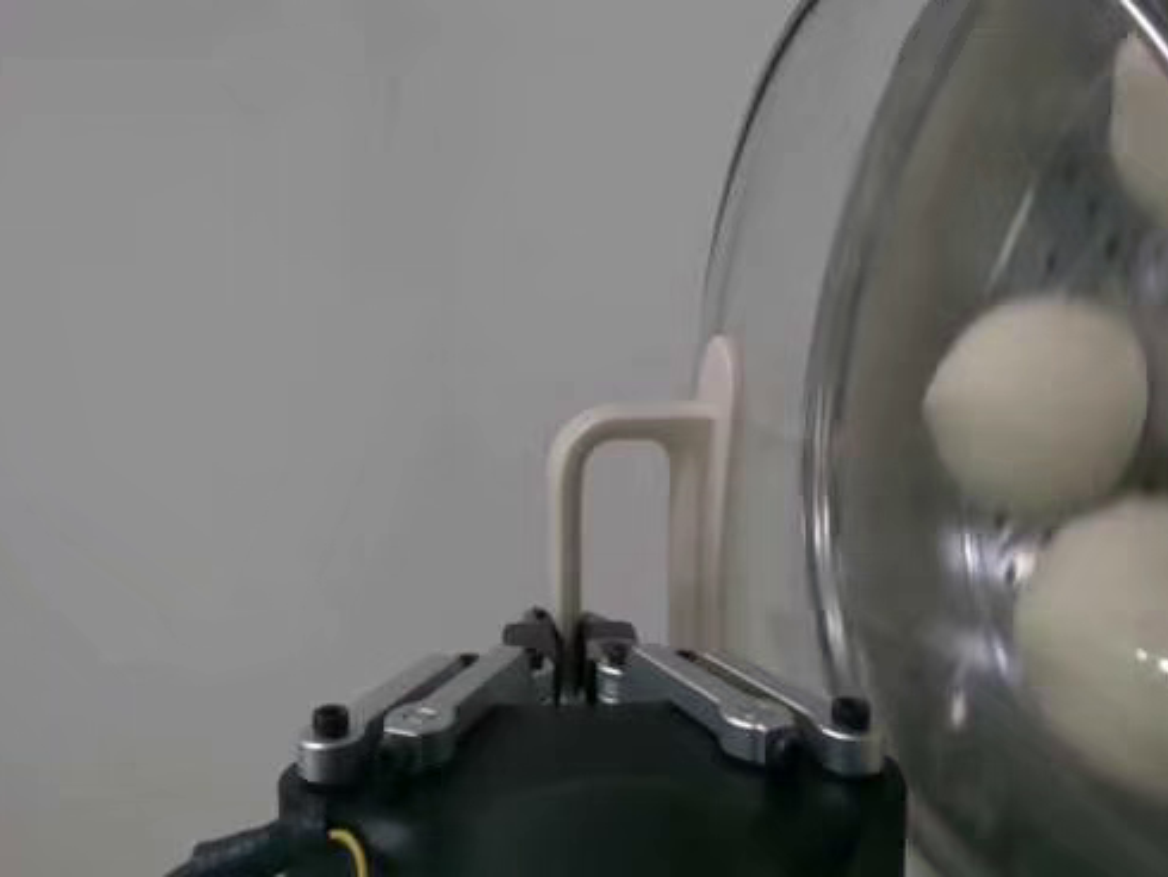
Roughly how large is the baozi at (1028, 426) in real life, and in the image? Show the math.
True size ≈ 7.6 cm
Opposite edges: (1001, 509), (1071, 301)
Size in pixels = √((1071 − 1001)² + (509 − 301)²) = 219 px
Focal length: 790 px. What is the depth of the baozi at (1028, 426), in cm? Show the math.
Distance = focal length × true size / size in pixels = 790 × 7.6 / 219 = 27.4 cm
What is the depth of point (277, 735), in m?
0.545
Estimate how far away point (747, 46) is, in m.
0.524
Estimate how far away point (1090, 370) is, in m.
0.252
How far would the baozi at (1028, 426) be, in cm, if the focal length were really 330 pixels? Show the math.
Distance = focal length × true size / size in pixels = 330 × 7.6 / 219 = 11.5 cm
